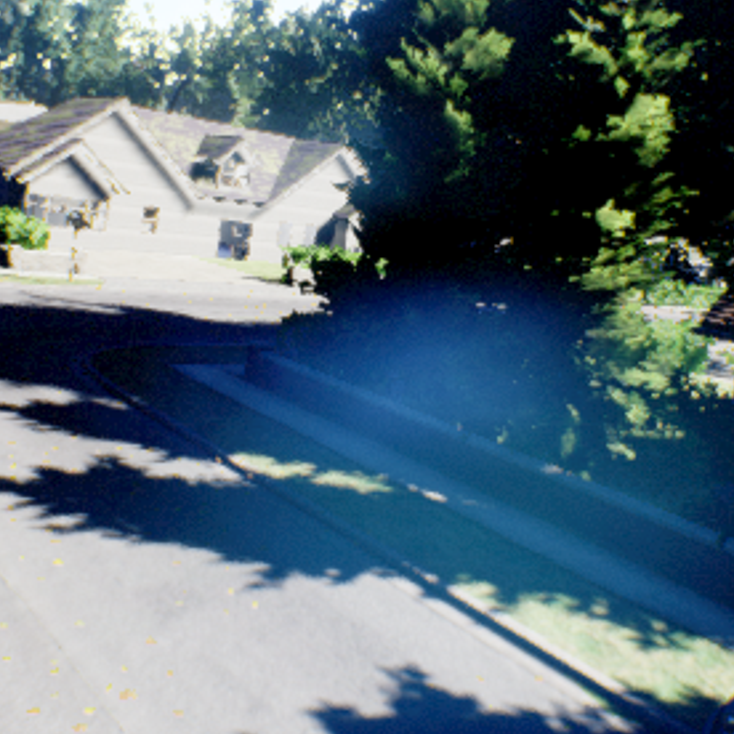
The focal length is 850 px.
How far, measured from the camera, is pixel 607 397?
14183 millimetres

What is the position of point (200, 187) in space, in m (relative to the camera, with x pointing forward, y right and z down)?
(46.57, -9.34, -10.18)

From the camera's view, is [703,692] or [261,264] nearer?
[703,692]

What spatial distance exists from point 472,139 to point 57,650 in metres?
11.8

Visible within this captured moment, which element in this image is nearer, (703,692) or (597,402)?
(703,692)

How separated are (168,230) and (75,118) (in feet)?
24.8

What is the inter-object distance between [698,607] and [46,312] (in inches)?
753

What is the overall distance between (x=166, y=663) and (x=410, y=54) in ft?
39.3

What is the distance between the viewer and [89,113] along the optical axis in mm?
41892

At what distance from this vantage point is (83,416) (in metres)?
15.4

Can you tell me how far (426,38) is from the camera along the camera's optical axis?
16.3 metres

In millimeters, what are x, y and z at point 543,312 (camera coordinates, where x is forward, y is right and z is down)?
(14426, 2975, -984)

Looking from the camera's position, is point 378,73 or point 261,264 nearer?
point 378,73

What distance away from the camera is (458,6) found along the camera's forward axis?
52.1 ft

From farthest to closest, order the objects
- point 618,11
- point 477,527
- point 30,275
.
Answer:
point 30,275 → point 618,11 → point 477,527

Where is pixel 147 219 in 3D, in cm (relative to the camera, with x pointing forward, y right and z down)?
(4472, -1178, -804)

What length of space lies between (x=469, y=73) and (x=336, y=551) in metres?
10.0

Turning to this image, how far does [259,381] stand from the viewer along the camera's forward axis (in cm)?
1934

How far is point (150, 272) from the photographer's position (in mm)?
36921

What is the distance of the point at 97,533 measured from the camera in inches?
425

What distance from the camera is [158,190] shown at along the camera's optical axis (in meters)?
44.7

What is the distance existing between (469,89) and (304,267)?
2379cm

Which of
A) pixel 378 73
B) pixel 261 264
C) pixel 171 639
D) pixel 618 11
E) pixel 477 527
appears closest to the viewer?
pixel 171 639
